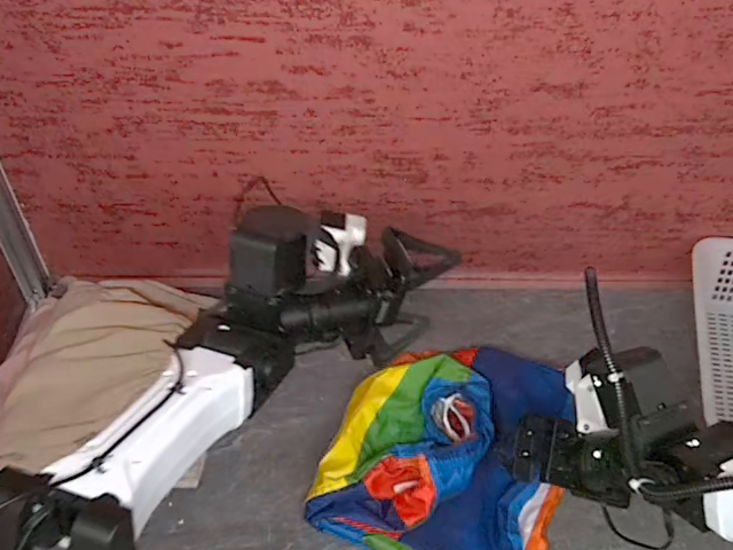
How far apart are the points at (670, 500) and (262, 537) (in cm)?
50.9
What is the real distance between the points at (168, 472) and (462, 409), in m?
0.476
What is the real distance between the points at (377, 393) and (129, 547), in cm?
54.7
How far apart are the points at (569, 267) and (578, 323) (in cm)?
9.9
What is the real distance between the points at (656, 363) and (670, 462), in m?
0.092
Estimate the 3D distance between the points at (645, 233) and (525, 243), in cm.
17.6
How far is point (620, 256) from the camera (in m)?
1.247
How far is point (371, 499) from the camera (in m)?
0.960
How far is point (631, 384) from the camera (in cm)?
69.4
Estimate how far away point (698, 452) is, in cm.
64.7
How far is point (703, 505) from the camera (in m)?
0.631
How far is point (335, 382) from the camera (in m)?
1.137
